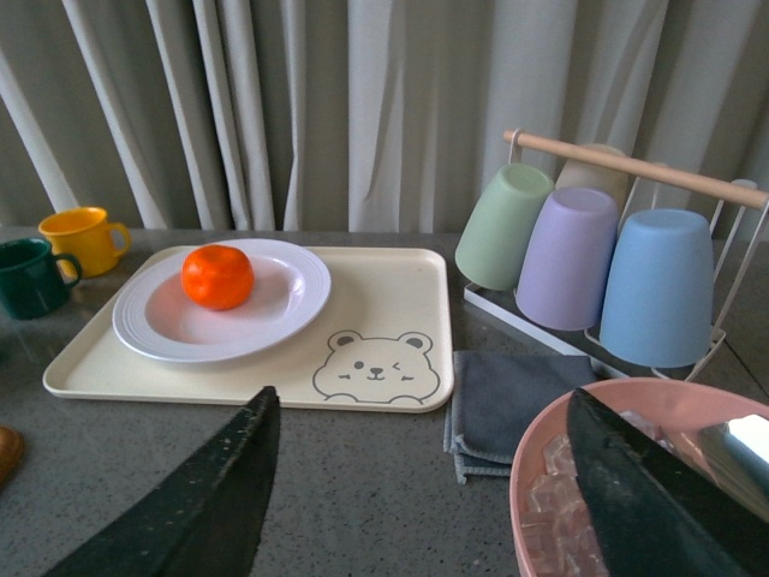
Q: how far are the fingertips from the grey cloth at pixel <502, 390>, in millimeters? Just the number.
325
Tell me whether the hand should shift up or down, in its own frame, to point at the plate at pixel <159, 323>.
down
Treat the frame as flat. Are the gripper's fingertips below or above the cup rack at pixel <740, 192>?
below
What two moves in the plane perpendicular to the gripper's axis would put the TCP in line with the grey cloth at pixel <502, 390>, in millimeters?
91 to the right, then 204 down
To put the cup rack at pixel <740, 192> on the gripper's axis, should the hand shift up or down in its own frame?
down
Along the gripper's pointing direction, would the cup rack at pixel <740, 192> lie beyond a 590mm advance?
nope
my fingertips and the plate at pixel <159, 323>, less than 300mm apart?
nope
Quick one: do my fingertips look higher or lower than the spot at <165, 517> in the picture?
higher
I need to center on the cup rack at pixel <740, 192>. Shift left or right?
right
